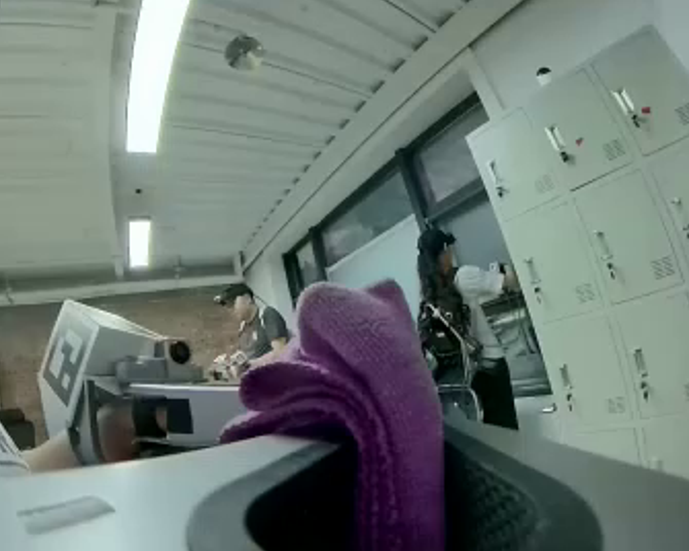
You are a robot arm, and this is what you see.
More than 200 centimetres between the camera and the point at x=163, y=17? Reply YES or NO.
NO
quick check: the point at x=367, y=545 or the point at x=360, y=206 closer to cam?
point at x=367, y=545
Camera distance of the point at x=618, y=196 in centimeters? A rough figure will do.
80
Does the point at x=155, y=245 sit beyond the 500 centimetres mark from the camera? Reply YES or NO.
NO
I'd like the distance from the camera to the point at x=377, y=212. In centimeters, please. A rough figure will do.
306
